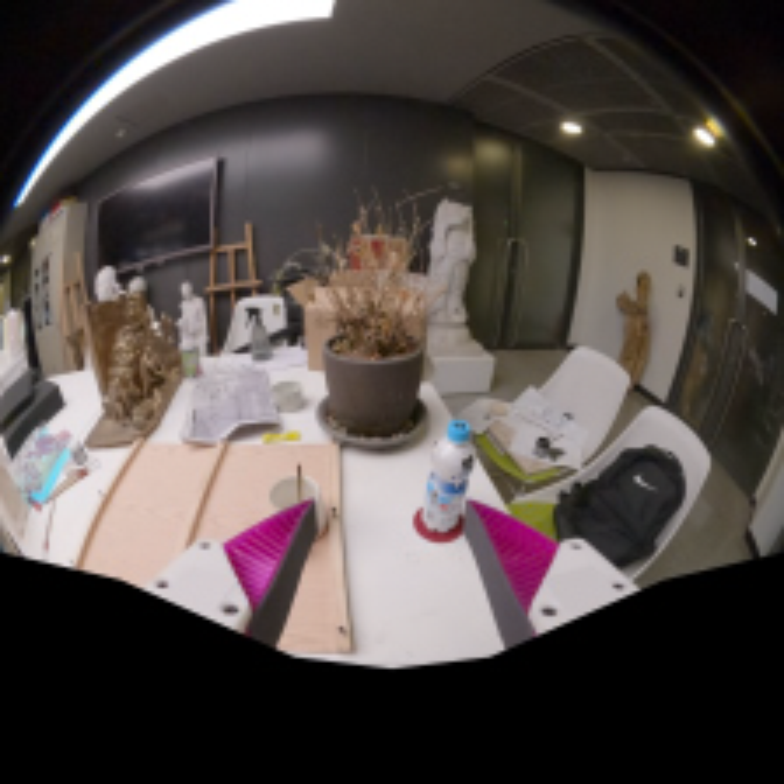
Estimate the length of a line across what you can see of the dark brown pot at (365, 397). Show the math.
True size ~ 18.9 cm
Edge pixels: (327, 386), (415, 393)
Apparent size = sqrt((415 - 327)**2 + (393 - 386)**2) = 88 px
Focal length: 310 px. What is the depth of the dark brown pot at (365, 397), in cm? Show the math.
Depth = focal length * true size / apparent size = 310 * 18.9 / 88 = 66.6 cm
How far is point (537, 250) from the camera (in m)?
3.02
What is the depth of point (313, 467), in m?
0.60
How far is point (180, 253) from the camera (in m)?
1.94
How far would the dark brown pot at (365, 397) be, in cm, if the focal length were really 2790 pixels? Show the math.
Depth = focal length * true size / apparent size = 2790 * 18.9 / 88 = 599.2 cm
